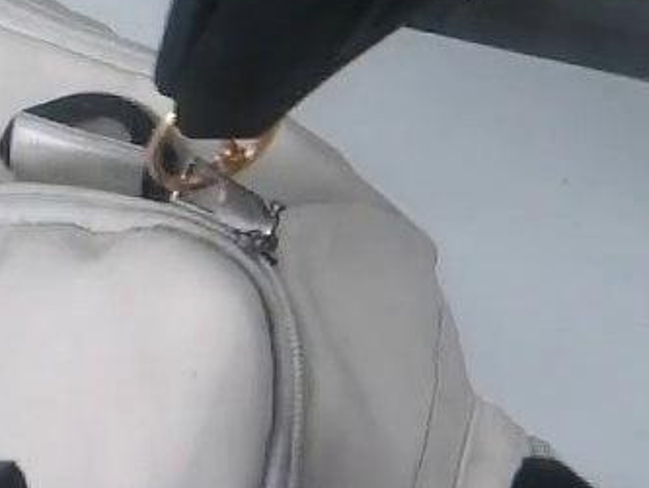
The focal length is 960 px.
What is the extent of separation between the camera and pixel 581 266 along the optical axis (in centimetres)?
52.3

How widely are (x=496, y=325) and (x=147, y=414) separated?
301mm

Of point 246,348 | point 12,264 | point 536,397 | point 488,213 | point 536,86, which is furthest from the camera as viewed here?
point 536,86

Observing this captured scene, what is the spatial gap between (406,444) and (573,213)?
0.359 meters

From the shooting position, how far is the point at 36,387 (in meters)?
0.232

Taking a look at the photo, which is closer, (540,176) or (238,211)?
(238,211)

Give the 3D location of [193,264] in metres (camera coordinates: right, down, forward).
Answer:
(-0.030, 0.005, 0.220)

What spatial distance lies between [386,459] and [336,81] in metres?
0.486

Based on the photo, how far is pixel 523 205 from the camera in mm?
565

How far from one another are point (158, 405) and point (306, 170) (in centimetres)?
9.5

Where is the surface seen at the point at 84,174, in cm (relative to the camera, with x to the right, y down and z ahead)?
(-6.9, -2.0, 27.3)

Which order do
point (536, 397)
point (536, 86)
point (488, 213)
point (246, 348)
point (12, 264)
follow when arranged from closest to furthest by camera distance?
point (246, 348), point (12, 264), point (536, 397), point (488, 213), point (536, 86)

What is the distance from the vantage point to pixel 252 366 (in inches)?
8.03

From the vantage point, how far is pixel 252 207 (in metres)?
0.256

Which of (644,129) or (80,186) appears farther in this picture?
(644,129)

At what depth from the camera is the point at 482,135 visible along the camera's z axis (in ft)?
2.048

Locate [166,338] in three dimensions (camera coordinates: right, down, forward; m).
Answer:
(-0.036, 0.021, 0.215)

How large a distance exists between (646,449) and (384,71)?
353 mm

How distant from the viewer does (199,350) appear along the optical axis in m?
0.210

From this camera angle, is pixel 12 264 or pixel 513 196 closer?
pixel 12 264

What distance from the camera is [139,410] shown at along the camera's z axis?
0.213m

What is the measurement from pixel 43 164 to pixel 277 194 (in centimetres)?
6.8

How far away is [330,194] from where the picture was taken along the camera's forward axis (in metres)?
0.277
